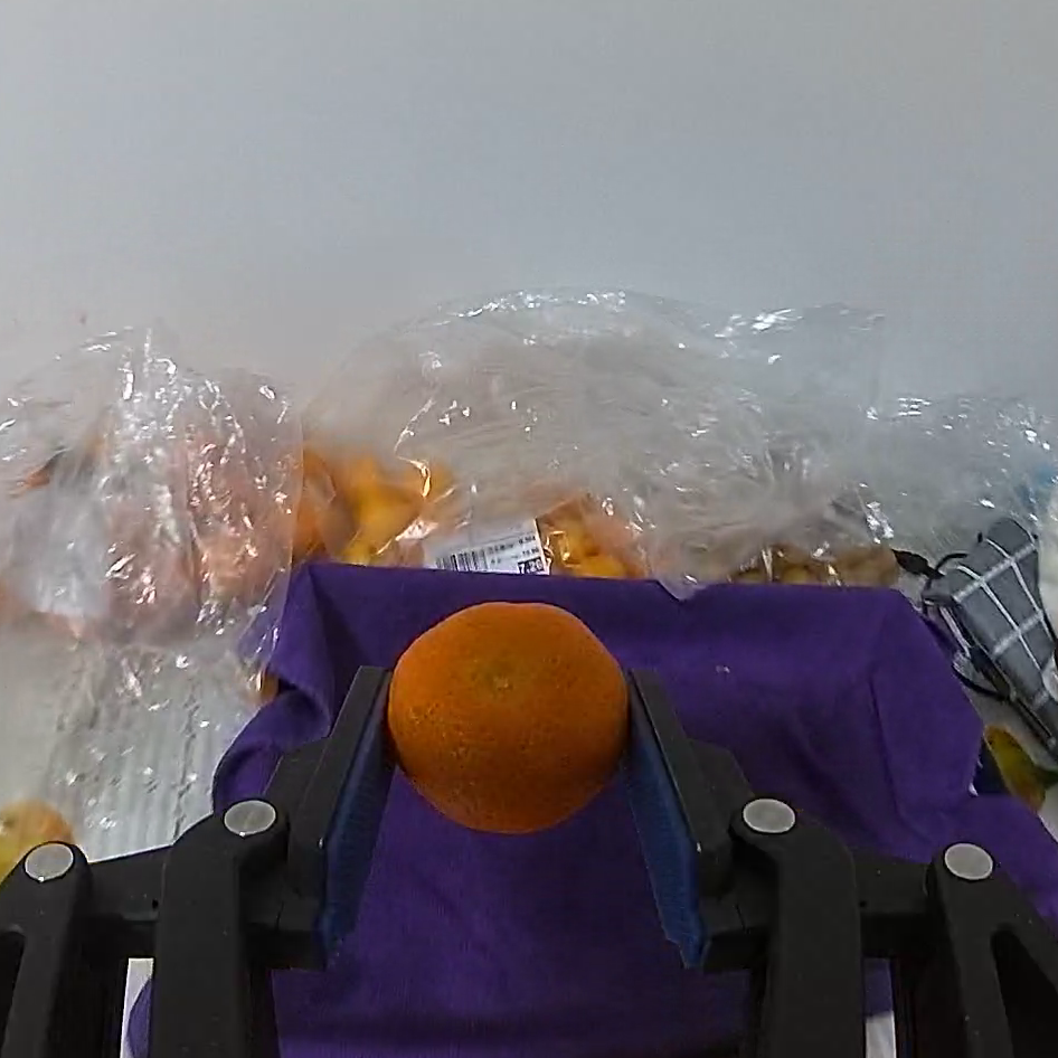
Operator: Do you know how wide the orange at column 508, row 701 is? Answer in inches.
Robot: Just about 1.5 inches.
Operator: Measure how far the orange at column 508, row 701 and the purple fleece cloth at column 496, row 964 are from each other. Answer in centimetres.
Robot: Around 16.3 centimetres.
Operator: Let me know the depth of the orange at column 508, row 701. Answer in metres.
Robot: The orange at column 508, row 701 sits about 0.102 metres away.
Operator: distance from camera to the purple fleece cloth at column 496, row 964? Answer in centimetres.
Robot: Roughly 20.2 centimetres.
